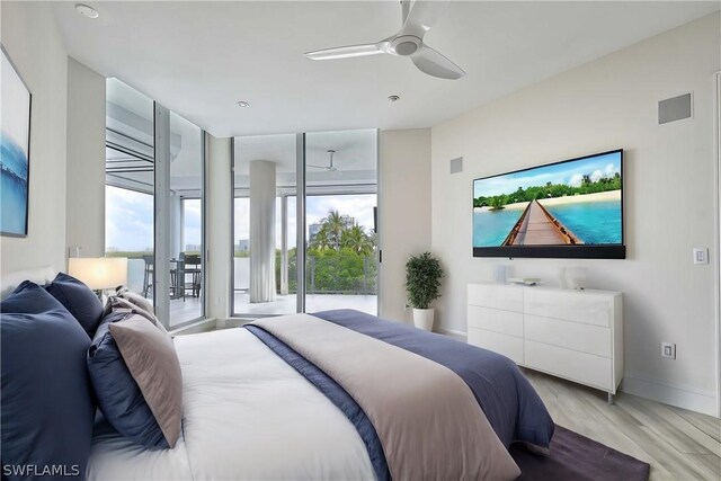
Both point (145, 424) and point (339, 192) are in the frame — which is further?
point (339, 192)

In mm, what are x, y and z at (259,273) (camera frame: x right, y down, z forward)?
(-1497, 485, 5262)

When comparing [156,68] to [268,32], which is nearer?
[268,32]

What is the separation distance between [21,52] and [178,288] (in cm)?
339

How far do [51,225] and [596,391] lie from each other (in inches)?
165

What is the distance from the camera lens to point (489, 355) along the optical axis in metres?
1.86

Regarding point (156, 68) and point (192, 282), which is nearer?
point (156, 68)

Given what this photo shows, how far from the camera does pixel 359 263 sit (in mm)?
5129

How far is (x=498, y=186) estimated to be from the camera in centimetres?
395

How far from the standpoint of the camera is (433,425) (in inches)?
52.2

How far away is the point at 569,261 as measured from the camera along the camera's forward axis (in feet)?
10.9

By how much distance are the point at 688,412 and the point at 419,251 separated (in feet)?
9.81

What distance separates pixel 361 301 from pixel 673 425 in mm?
3482

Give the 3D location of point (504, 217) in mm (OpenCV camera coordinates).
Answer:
(1575, -247, 3887)

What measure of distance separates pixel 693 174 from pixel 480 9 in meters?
1.96

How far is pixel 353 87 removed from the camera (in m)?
3.55

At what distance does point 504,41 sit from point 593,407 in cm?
289

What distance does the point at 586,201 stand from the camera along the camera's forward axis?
3.14 metres

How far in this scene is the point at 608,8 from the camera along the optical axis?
8.13ft

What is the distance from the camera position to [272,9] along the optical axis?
7.92ft

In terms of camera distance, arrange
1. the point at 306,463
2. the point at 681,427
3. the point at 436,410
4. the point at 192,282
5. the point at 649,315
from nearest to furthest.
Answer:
1. the point at 306,463
2. the point at 436,410
3. the point at 681,427
4. the point at 649,315
5. the point at 192,282

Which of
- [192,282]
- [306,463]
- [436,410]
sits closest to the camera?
[306,463]

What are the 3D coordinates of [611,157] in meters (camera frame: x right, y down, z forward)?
(2.11, -0.70, 2.99)
